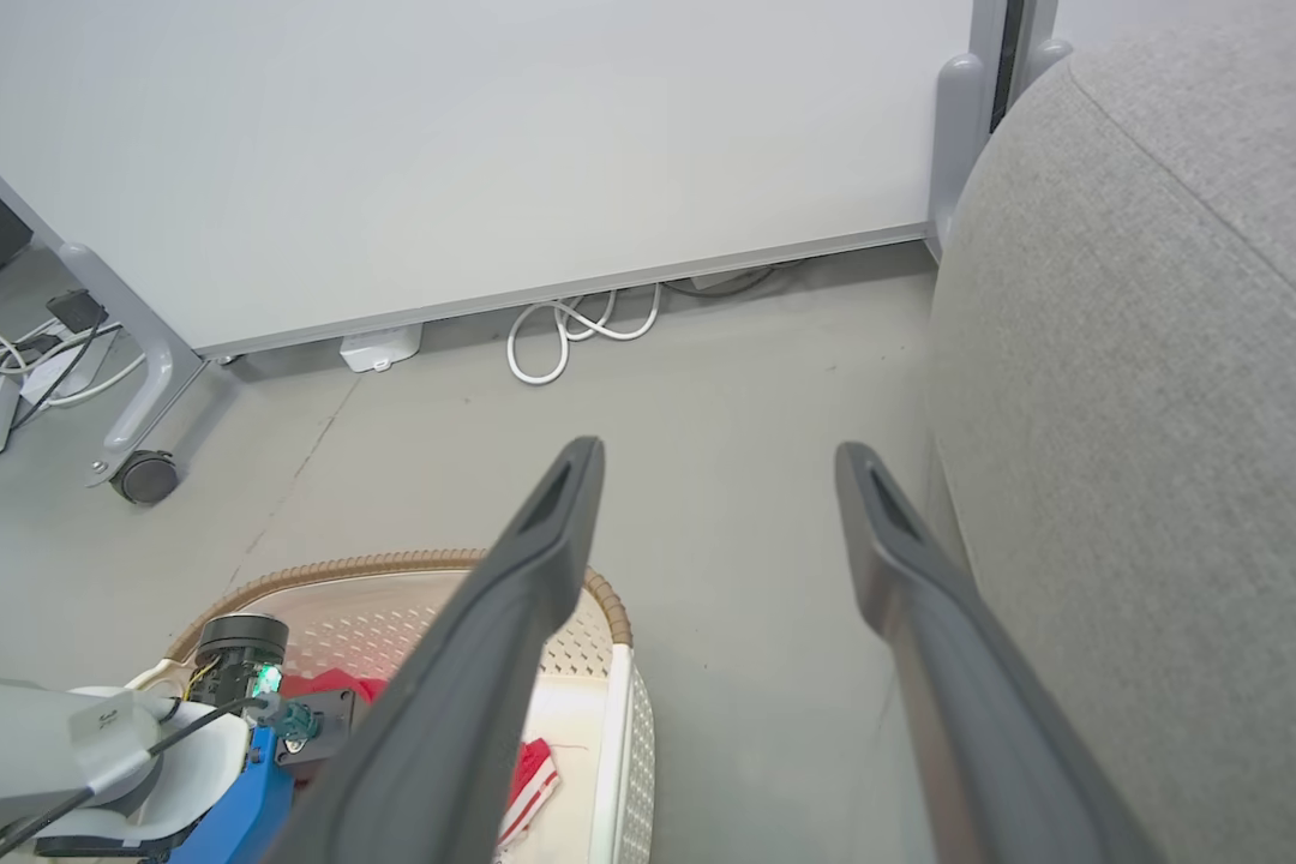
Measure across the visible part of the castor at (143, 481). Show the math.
Real span ≈ 6.7 cm
Endpoints: (128, 500), (168, 452)
Span in the image = √((168 - 128)² + (500 - 452)²) = 62 px
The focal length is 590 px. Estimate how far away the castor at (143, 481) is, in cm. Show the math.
Depth = focal length × real span / span in the image = 590 × 6.7 / 62 = 63.8 cm
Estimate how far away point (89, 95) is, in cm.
50.3
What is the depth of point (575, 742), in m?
0.405
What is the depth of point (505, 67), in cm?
50.9
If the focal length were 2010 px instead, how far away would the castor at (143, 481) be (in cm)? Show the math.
Depth = focal length × real span / span in the image = 2010 × 6.7 / 62 = 217.2 cm
